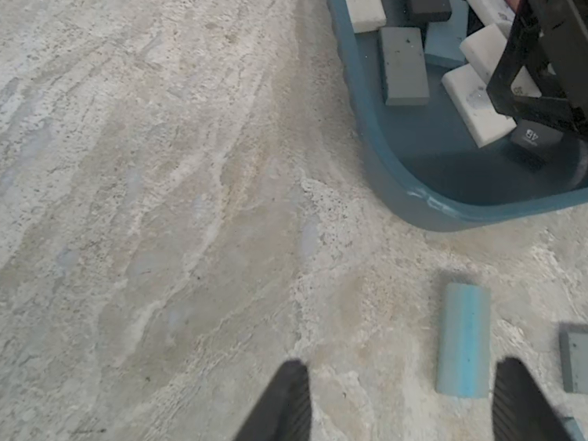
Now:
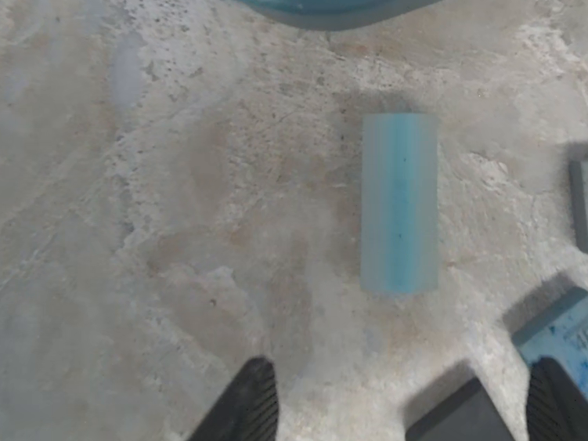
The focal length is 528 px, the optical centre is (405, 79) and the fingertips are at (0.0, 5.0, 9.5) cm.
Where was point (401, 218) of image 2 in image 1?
[469, 349]
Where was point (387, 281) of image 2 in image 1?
[458, 389]
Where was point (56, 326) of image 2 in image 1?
[245, 396]
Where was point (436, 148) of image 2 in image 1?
[488, 308]
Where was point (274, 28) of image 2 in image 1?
[395, 224]
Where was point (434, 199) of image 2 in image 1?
[486, 339]
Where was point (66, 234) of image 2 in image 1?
[260, 334]
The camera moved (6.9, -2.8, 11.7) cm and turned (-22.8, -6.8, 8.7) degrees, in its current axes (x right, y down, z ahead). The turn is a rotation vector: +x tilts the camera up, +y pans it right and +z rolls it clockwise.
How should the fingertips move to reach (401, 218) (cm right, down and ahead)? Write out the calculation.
Same point in image 1: (469, 349)
Lens distortion: small
With the camera's turn undone = (469, 349) rotated by (22.8, 6.8, -8.7) degrees = (546, 107)
Shift in x = 546 − 401 = 145 px
Pixels from centre = 546 − 405 = 141 px
Depth = (focal length × move right − pixels from centre × move ahead) ÷ shift = (528 × 6.9 − 141 × 11.7) ÷ 145 = (3643.2 − 1649.7) ÷ 145 = 1993.5 ÷ 145 = 13.7 cm
Right of the camera ≈ -0.1 cm
Down from the camera ≈ 3.4 cm
Offset = (right, down, depth) − fingertips = (-0.1, 3.4, 13.7) − (0.0, 5.0, 9.5) = (-0.1, -1.6, 4.2) cm
Between the fingers? no
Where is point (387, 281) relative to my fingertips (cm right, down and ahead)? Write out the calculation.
Same point in image 1: (458, 389)
Lens distortion: small
With the camera's turn undone = (458, 389) rotated by (22.8, 6.8, -8.7) degrees = (539, 139)
Shift in x = 539 − 387 = 152 px
Pixels from centre = 539 − 405 = 134 px
Depth = (focal length × move right − pixels from centre × move ahead) ÷ shift = (528 × 6.9 − 134 × 11.7) ÷ 152 = (3643.2 − 1567.8) ÷ 152 = 2075.4 ÷ 152 = 13.7 cm
Right of the camera ≈ -0.5 cm
Down from the camera ≈ 4.9 cm
Offset = (right, down, depth) − fingertips = (-0.5, 4.9, 13.7) − (0.0, 5.0, 9.5) = (-0.5, -0.1, 4.2) cm
Between the fingers? no
